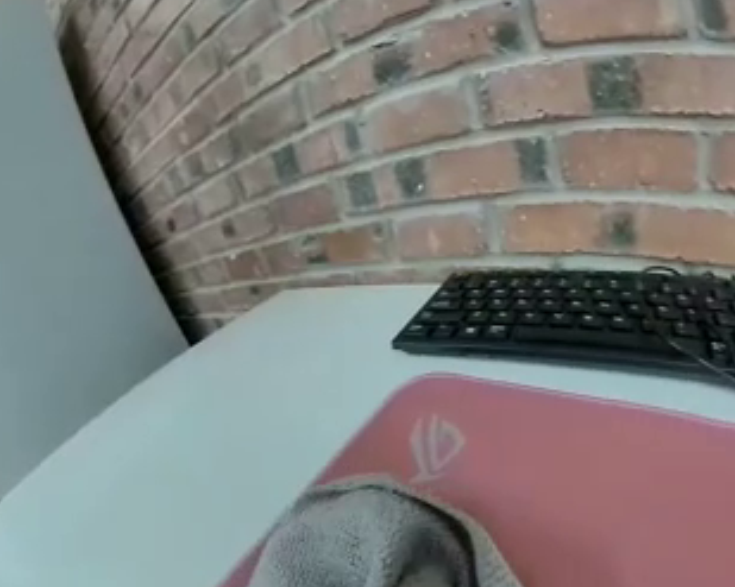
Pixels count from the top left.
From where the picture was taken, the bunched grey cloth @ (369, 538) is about 9.3 centimeters away.
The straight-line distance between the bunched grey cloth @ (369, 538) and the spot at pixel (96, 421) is 40.2 centimeters.
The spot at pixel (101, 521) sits 17.8 centimeters from the camera.
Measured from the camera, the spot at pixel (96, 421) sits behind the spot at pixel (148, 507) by 16.0 centimeters.
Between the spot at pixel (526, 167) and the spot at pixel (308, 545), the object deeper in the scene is the spot at pixel (526, 167).
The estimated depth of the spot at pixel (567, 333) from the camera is 20.3 centimeters.
